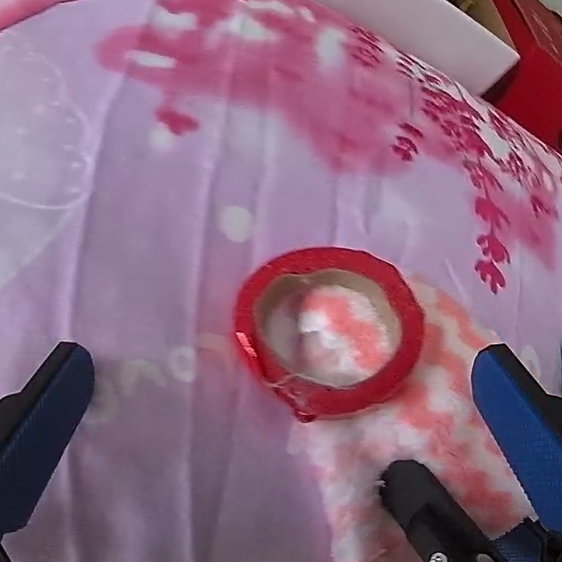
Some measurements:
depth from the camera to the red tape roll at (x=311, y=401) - 11.6cm
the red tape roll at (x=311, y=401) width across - 5.2cm
